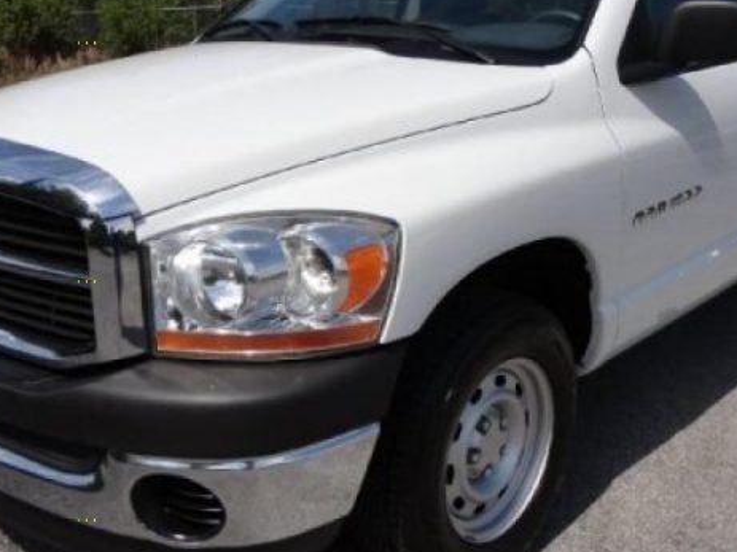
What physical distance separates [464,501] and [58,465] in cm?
106

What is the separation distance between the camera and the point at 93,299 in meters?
2.20

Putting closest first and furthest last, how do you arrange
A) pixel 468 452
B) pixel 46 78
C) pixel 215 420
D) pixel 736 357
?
pixel 215 420
pixel 468 452
pixel 46 78
pixel 736 357

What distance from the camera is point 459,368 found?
2.44m

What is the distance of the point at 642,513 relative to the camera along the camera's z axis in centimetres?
318

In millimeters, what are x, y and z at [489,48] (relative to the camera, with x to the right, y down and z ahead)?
(368, -693, 3043)

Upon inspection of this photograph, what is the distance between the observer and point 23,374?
2.35 meters

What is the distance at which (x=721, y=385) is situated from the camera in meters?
4.14

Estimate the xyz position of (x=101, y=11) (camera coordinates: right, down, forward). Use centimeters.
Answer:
(-589, -583, 2219)

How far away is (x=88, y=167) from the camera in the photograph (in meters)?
2.23

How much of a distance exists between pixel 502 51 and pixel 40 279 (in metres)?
1.50

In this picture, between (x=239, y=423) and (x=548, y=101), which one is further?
(x=548, y=101)

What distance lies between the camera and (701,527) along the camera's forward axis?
3095mm

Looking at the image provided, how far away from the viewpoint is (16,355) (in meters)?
2.40

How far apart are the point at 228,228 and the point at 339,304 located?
0.95 ft

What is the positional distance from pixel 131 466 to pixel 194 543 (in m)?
0.23

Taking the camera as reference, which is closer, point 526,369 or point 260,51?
point 526,369

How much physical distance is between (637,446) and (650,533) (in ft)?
1.94

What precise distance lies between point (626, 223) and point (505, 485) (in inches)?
33.3

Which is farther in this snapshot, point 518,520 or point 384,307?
point 518,520

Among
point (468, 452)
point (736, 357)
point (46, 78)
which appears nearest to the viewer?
point (468, 452)

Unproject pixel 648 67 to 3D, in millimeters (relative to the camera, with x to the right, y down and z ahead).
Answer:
(889, -661, 3161)

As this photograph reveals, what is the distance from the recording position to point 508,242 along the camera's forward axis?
2553 millimetres
